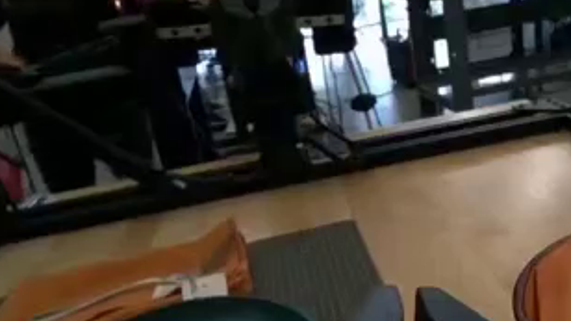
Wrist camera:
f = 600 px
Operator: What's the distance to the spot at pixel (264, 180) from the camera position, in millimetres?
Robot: 790 millimetres.
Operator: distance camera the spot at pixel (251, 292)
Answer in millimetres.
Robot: 518 millimetres.
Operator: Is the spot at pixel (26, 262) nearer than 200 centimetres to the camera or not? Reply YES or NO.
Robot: YES.
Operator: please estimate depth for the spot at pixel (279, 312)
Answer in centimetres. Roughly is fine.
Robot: 42 centimetres.
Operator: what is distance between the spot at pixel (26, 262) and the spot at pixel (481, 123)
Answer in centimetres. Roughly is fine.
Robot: 62 centimetres.
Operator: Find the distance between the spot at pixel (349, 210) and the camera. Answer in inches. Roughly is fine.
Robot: 27 inches.
